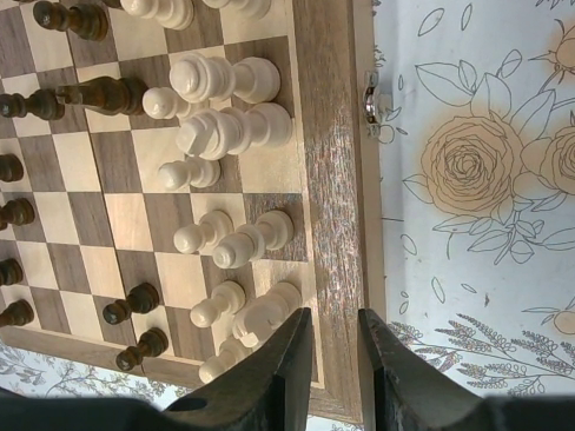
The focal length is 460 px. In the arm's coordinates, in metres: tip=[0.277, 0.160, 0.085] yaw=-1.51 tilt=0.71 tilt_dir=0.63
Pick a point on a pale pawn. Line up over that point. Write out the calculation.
Pale pawn: pixel (171, 8)
Spot straight below the gripper: (401, 261)
Gap right in the picture ≈ -0.083 m
Gap up in the picture ≈ 0.106 m
Picture right, in the arm's axes = (cos(yaw), sin(yaw)) = (cos(-1.51), sin(-1.51)) = (0.061, -0.998)
Picture up, in the arm's axes = (-sin(yaw), cos(yaw)) = (0.998, 0.061)
Move = gap right × picture right + gap up × picture up = -0.083 × (0.061, -0.998) + 0.106 × (0.998, 0.061) = (0.101, 0.089) m
Goal = tip + move = (0.277, 0.160) + (0.101, 0.089) = (0.378, 0.249) m
Distance to move = √(0.101² + 0.089²) = 0.135 m
Lined up before the move (within 0.02 m)? 0.135 ≥ 0.02, so no
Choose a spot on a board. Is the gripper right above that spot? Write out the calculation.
Board: pixel (98, 239)
Spot straight below the gripper: (401, 261)
Gap right in the picture ≈ -0.164 m
Gap up in the picture ≈ 0.002 m
Picture right, in the arm's axes = (cos(yaw), sin(yaw)) = (cos(-1.51), sin(-1.51)) = (0.061, -0.998)
Picture up, in the arm's axes = (-sin(yaw), cos(yaw)) = (0.998, 0.061)
Move = gap right × picture right + gap up × picture up = -0.164 × (0.061, -0.998) + 0.002 × (0.998, 0.061) = (-0.008, 0.164) m
Goal = tip + move = (0.277, 0.160) + (-0.008, 0.164) = (0.269, 0.324) m
Distance to move = √((-0.008)² + 0.164²) = 0.164 m
Lined up (within 0.02 m)? 0.164 ≥ 0.02, so no
